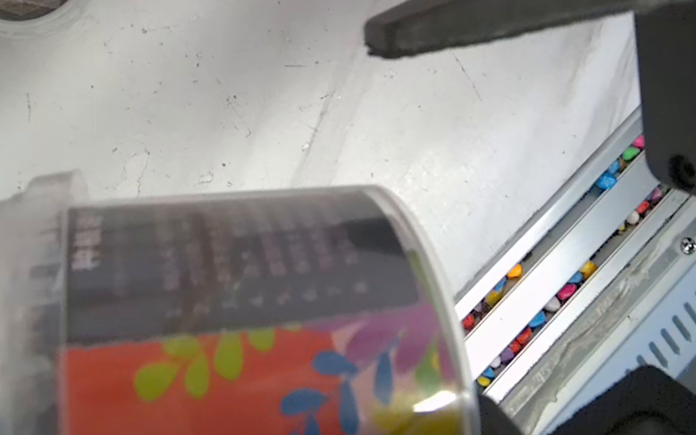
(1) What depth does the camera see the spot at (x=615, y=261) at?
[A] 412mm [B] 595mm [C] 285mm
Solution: A
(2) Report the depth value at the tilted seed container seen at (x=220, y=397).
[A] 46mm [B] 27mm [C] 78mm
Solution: C
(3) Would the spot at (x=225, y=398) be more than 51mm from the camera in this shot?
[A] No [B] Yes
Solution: B
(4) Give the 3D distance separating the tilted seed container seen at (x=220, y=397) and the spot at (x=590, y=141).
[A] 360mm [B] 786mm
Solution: A
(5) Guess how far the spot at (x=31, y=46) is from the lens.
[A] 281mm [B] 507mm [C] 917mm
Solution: A
